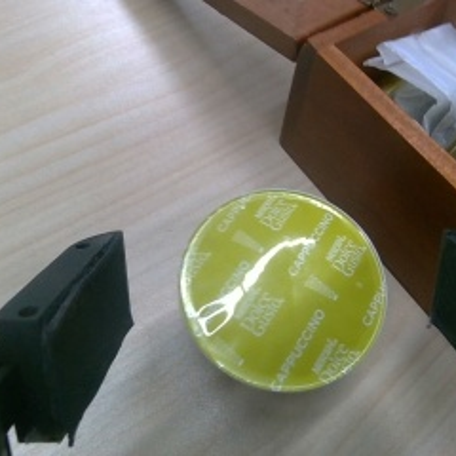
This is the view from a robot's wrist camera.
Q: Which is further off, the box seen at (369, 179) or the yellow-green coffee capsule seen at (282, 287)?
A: The box.
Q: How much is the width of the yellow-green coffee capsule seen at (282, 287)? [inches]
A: 2 inches.
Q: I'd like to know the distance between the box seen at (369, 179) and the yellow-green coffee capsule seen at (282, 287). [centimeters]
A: 5 centimeters.
